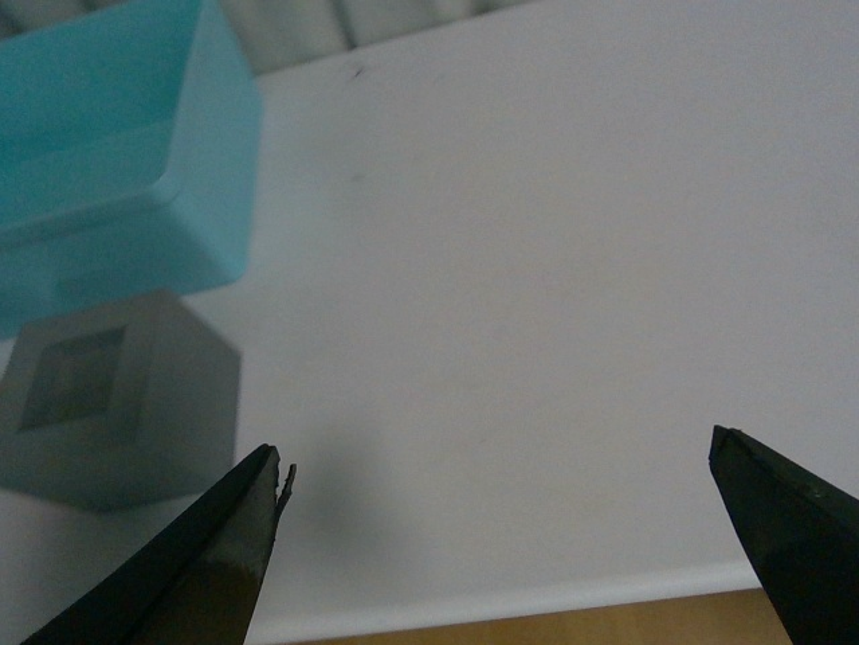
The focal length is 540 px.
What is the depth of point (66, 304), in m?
0.38
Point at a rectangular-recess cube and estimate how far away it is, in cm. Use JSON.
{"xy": [121, 390], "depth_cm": 25.4}
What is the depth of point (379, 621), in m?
0.26
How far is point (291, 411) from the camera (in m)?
0.33
